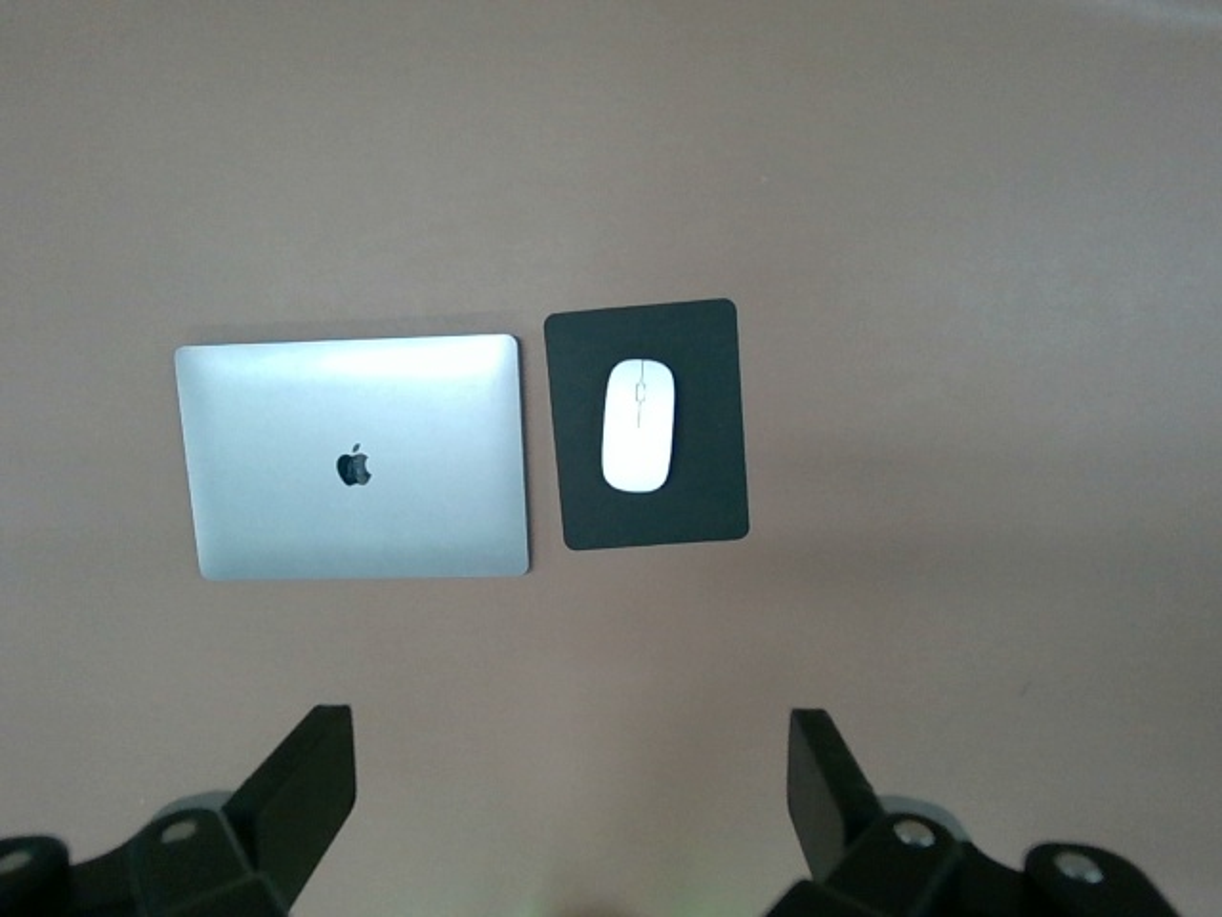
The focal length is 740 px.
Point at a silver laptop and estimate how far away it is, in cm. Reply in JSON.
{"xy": [350, 459], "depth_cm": 64.9}
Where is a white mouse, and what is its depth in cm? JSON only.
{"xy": [638, 415], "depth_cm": 63.0}
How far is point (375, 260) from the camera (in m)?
0.630
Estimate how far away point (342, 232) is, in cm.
62.7
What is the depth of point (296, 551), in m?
0.665
